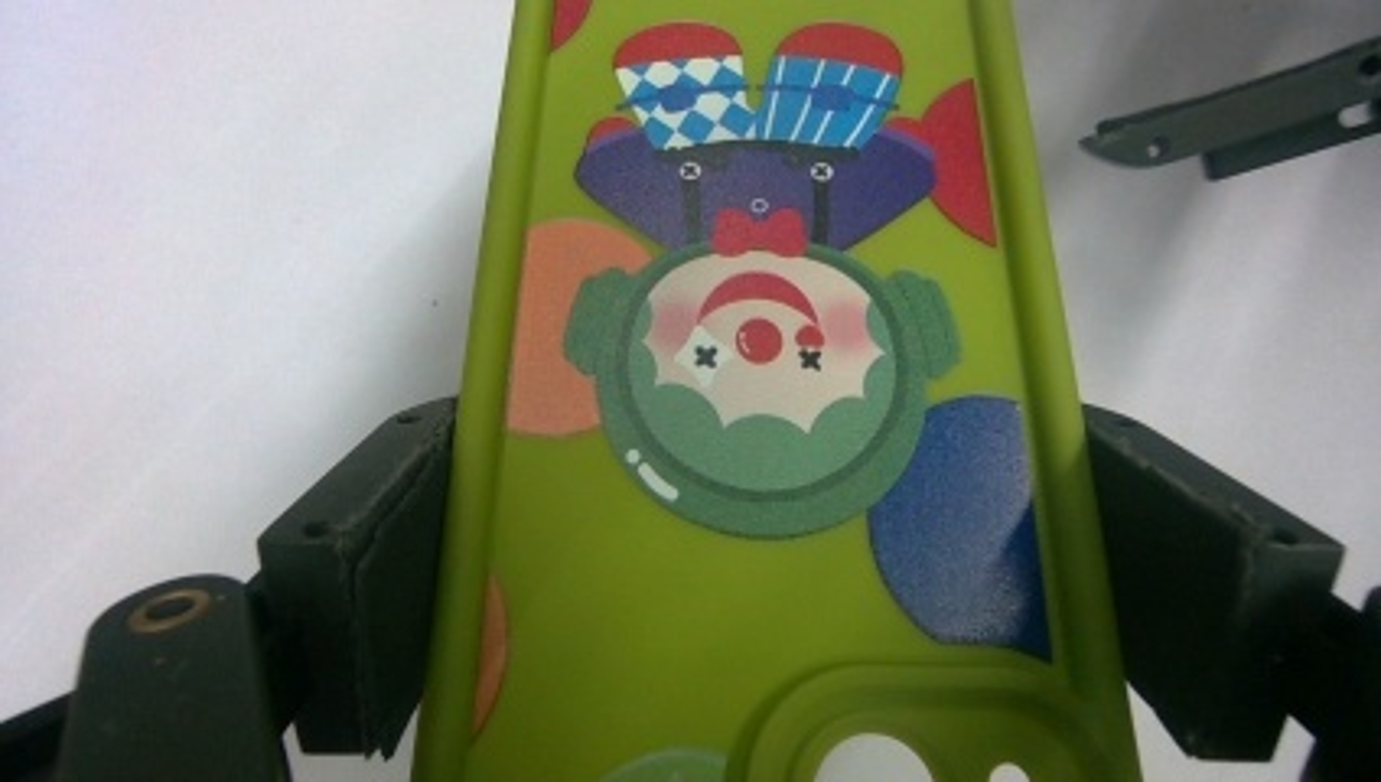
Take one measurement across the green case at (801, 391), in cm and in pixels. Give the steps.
True span ~ 6.7 cm
Endpoints: (464, 391), (1076, 391)
Apparent span = 1076 - 464 = 612 px
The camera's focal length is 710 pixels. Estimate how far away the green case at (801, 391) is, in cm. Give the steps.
Depth = focal length * true span / apparent span = 710 * 6.7 / 612 = 7.8 cm
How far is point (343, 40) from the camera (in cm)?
18.5
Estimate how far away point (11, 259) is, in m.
0.17
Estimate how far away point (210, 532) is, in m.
0.15
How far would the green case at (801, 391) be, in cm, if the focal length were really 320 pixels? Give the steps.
Depth = focal length * true span / apparent span = 320 * 6.7 / 612 = 3.5 cm
